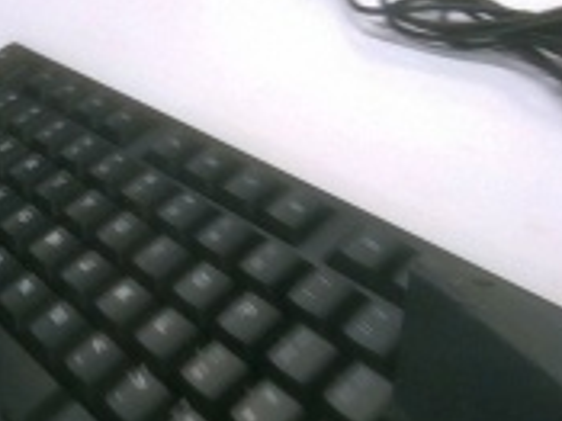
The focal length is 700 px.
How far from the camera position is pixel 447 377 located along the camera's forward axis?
0.301 feet

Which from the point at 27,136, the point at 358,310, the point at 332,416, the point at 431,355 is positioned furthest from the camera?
the point at 27,136

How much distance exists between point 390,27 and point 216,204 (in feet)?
0.498

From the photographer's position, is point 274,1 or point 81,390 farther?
point 274,1

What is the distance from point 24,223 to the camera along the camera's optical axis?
23.4 cm

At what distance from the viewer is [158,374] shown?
7.46 inches

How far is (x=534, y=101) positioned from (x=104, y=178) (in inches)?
6.63

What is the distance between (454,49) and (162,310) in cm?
19.2

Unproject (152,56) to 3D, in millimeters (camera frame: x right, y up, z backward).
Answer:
(-65, 78, -351)

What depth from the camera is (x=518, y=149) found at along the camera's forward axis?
27.6 cm

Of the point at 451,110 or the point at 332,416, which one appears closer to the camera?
the point at 332,416

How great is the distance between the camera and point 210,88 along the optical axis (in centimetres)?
32.3

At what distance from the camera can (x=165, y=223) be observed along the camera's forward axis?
0.749 ft

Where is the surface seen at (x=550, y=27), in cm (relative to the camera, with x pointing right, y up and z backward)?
(10.2, 7.1, -30.6)

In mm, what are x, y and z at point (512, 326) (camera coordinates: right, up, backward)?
(25, -13, -84)

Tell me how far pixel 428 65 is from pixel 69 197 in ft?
0.547

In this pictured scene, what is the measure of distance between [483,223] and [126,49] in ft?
0.655

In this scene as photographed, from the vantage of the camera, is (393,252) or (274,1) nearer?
(393,252)

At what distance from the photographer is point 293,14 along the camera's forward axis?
366 mm

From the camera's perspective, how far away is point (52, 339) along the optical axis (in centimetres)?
19.6

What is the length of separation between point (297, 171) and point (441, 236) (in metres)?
0.060

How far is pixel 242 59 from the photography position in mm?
339

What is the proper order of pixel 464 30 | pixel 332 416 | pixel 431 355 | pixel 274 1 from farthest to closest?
pixel 274 1 → pixel 464 30 → pixel 332 416 → pixel 431 355
